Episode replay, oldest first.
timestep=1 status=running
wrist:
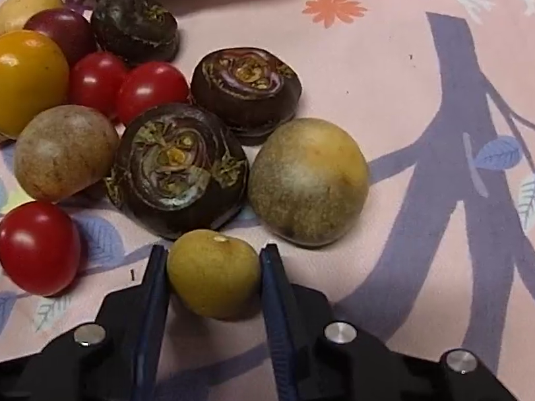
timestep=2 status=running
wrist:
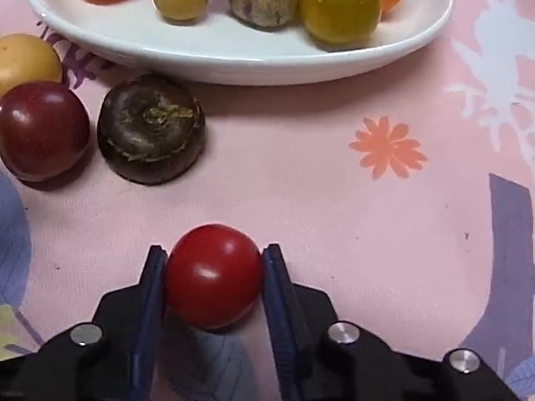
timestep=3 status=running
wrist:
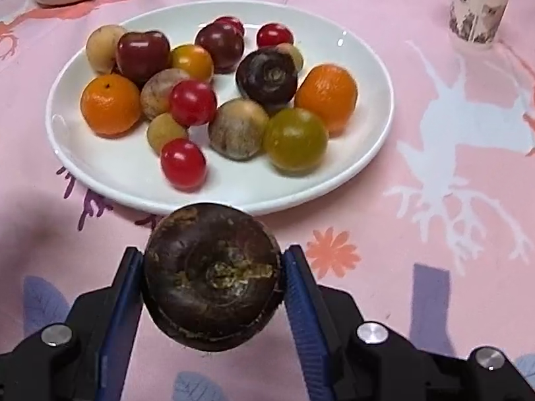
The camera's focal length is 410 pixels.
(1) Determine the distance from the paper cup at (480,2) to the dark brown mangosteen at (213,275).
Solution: The direct distance between the paper cup at (480,2) and the dark brown mangosteen at (213,275) works out to 37.8 centimeters.
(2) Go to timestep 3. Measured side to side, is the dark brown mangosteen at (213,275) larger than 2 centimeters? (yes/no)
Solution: yes
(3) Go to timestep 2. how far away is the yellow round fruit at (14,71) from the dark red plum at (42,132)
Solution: Between the dark red plum at (42,132) and the yellow round fruit at (14,71), the distance is 4.4 centimeters.
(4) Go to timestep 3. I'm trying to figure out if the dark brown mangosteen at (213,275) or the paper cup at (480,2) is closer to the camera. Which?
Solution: Of the dark brown mangosteen at (213,275) and the paper cup at (480,2), the camera is closer to the dark brown mangosteen.
